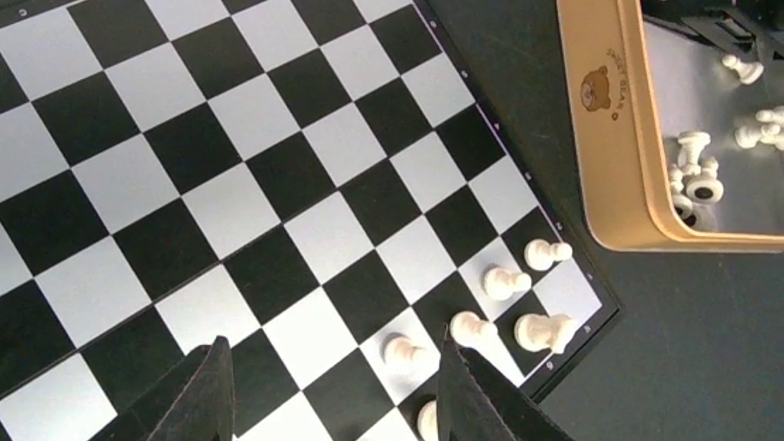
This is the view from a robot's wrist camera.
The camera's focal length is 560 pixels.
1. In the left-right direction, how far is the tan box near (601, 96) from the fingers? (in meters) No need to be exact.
Right by 0.15 meters
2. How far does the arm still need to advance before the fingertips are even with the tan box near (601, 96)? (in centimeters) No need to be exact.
24 centimeters
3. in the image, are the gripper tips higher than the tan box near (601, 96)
No
